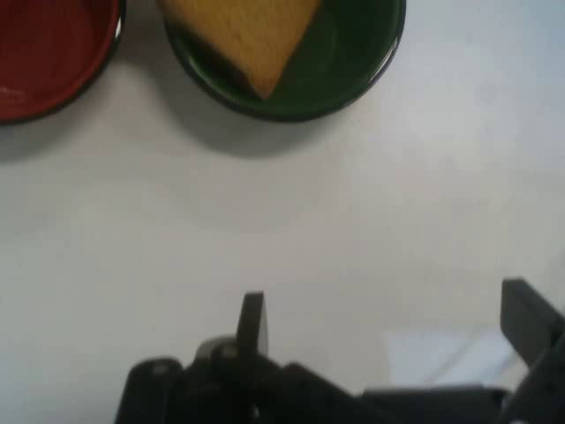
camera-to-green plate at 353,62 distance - 355 millimeters
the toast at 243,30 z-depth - 307 millimeters
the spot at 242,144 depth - 373 millimeters
